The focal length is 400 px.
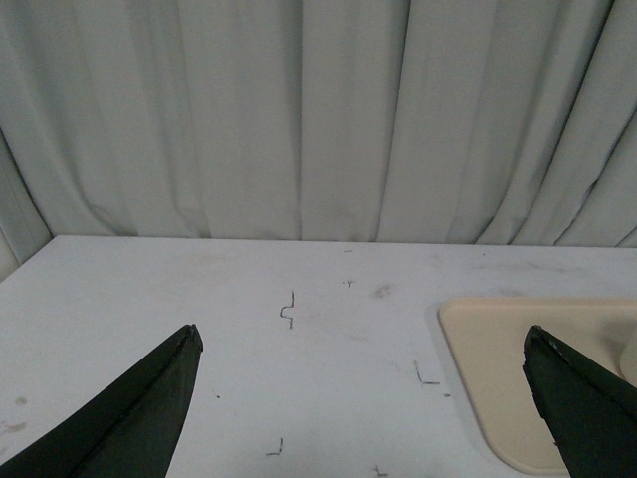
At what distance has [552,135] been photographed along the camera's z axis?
517mm

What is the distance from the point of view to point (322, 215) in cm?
59.0

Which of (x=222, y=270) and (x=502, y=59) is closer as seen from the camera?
(x=502, y=59)

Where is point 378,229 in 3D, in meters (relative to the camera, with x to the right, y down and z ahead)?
(0.092, -0.023, 0.607)

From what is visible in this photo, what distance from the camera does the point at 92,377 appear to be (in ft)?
1.305

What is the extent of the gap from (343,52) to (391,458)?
0.416 m

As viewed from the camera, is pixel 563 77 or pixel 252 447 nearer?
pixel 252 447

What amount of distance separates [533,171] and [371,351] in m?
0.340

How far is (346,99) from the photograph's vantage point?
47.9 cm

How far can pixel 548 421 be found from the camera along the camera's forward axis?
91 millimetres

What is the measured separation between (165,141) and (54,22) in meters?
0.170

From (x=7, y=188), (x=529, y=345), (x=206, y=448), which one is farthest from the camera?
(x=7, y=188)

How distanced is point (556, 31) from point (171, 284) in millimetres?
558

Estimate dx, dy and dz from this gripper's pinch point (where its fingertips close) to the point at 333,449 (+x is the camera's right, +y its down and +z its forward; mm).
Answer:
(4, 153, 235)

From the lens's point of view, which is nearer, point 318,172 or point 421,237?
point 318,172

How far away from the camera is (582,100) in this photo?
0.483m

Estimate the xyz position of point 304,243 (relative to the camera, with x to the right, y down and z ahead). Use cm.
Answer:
(-2.2, -0.2, 62.6)

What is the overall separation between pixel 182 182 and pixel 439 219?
378 millimetres

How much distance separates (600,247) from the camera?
63.3cm

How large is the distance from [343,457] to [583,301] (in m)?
0.375

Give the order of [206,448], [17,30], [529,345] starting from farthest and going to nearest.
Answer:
[17,30], [206,448], [529,345]

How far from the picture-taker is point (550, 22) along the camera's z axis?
44.4 cm

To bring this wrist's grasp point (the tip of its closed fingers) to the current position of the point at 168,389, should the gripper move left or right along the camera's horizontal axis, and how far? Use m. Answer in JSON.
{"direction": "left", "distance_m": 0.040}

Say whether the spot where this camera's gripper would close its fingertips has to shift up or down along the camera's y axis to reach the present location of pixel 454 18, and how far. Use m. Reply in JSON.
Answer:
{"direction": "up", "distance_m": 0.266}

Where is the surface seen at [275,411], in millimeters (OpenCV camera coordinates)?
(-40, 155, 368)

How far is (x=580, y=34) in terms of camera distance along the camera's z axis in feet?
1.457

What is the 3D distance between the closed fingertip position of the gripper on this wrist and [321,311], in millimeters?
393
